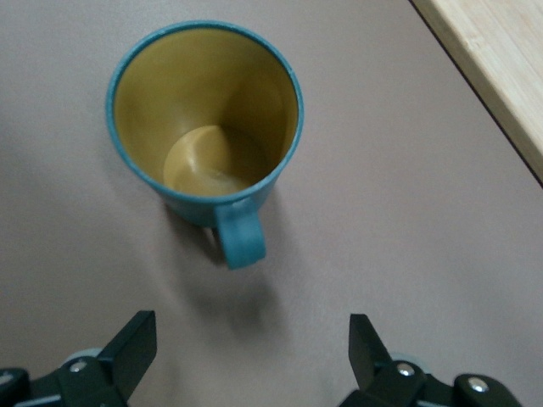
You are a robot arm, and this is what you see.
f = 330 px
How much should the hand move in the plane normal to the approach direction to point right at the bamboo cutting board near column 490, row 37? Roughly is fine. Right 7 inches; up 8 inches.
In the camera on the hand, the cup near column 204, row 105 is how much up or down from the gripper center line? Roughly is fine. Up 5 inches.
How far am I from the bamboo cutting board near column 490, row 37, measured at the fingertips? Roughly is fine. 12 inches.
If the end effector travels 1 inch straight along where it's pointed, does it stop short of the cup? Yes.
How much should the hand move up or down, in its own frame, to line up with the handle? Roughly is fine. Up 2 inches.
